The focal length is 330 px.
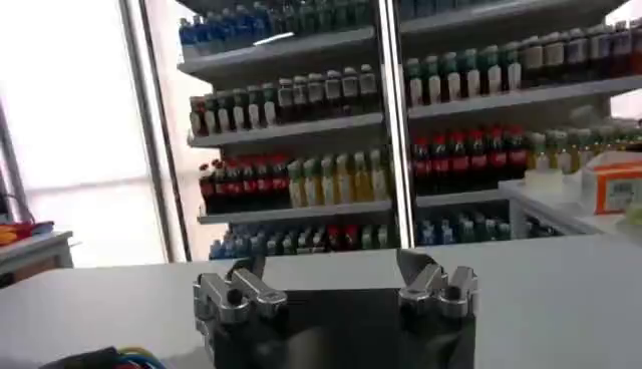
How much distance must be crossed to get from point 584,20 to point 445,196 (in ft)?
3.311

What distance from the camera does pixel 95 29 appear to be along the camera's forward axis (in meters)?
2.155

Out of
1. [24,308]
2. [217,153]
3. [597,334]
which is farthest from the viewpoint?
[217,153]

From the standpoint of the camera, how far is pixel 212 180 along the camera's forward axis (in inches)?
59.95

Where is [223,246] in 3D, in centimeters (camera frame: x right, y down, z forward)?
(-48.9, 26.5, 159.7)

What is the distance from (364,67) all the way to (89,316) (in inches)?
48.35

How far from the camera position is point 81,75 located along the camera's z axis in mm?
2234

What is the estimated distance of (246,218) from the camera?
148.2 centimetres

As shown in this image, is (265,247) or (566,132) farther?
(265,247)

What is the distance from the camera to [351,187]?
4.586 ft

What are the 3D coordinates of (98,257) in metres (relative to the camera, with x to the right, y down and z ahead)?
(-1.693, 0.495, 2.463)

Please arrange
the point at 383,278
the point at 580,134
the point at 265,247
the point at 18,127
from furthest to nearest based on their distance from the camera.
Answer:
the point at 18,127 > the point at 265,247 > the point at 580,134 > the point at 383,278

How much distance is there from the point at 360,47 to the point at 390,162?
1.891 feet

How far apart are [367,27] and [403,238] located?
868 millimetres

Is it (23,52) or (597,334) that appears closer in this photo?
(597,334)

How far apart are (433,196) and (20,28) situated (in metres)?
2.900

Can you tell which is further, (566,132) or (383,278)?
(566,132)

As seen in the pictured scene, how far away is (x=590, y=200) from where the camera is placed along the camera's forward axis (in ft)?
2.322

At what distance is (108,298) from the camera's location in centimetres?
57.0

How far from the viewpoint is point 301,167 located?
146.3 cm

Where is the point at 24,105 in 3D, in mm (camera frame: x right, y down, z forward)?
(-2149, -609, 2354)

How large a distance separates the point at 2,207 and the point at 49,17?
4.825 feet

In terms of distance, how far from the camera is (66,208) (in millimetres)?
2441
